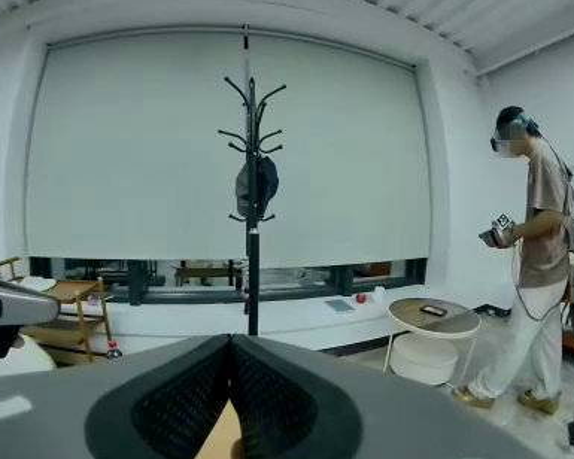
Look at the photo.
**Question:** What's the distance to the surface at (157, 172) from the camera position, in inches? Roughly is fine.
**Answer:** around 52 in

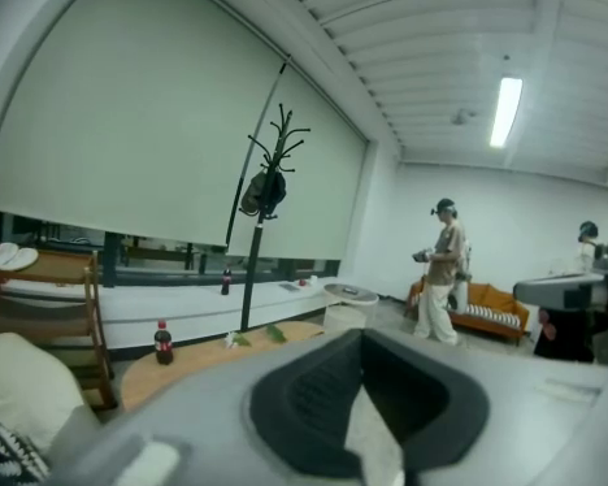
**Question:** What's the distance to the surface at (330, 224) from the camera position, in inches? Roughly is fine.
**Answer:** around 99 in

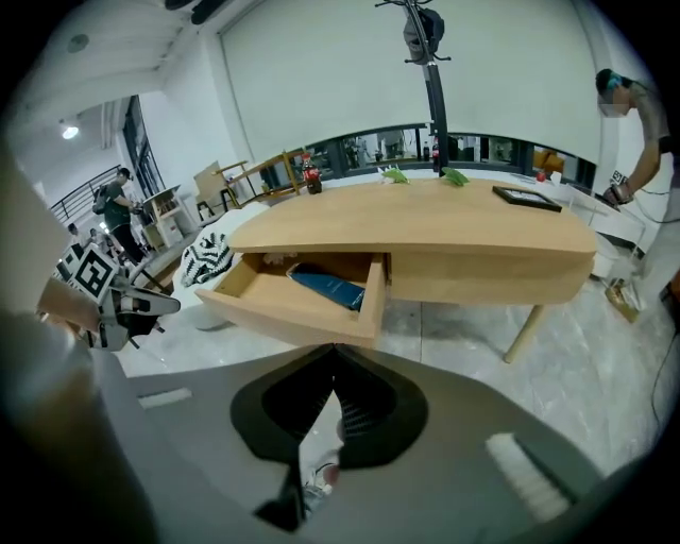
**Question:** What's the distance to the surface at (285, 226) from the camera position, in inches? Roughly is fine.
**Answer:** around 14 in

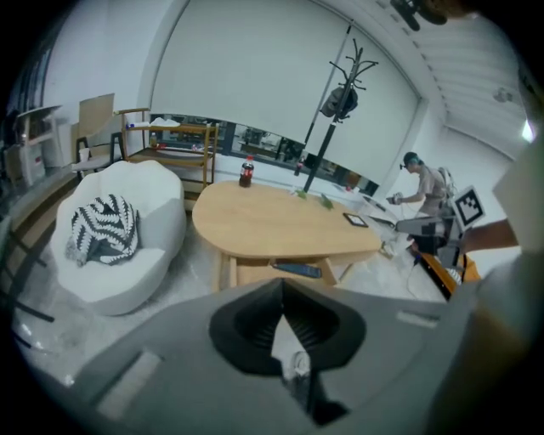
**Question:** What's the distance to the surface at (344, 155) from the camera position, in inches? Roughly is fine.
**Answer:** around 60 in

